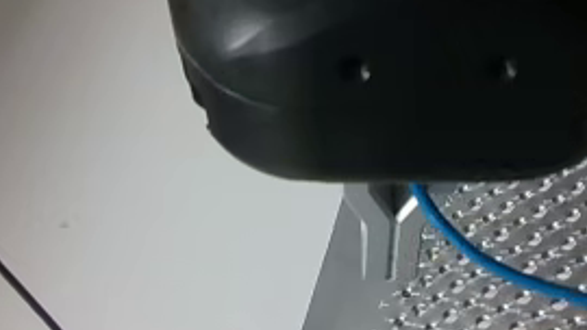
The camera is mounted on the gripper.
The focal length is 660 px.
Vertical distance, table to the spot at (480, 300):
0.0 cm.
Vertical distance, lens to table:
38.5 cm.
